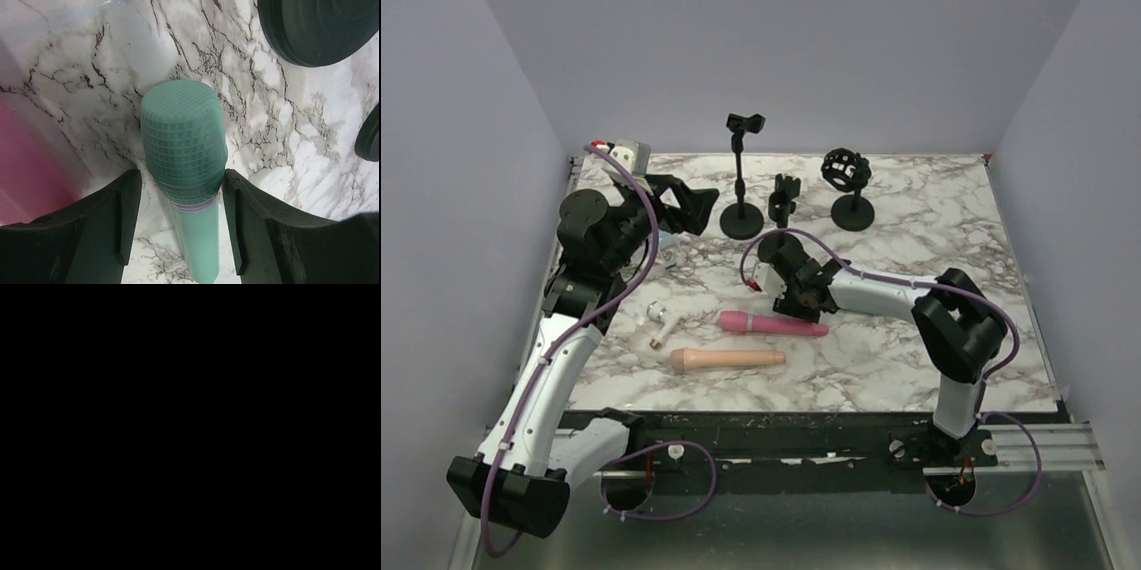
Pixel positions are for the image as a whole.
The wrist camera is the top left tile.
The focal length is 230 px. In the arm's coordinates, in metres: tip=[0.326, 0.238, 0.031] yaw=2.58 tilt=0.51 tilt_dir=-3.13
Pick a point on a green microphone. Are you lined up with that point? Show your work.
Green microphone: at (185, 178)
Spot straight below the gripper: (181, 173)
Offset right in the picture ~ -0.010 m
Offset up in the picture ~ 0.023 m, ignoring height (the point only appears below the landing spot because of the viewpoint)
Picture right, in the arm's axes = (cos(yaw), sin(yaw)) = (cos(2.58), sin(2.58)) = (-0.846, 0.533)
Picture up, in the arm's axes = (-sin(yaw), cos(yaw)) = (-0.533, -0.846)
Move = offset right * picture right + offset up * picture up = -0.010 * (-0.846, 0.533) + 0.023 * (-0.533, -0.846) = (-0.004, -0.025) m
Target = tip + move = (0.326, 0.238) + (-0.004, -0.025) = (0.322, 0.213) m
Length of the move = sqrt((-0.004)**2 + (-0.025)**2) = 0.025 m
Lined up (within 0.02 m)? 0.025 >= 0.02, so no
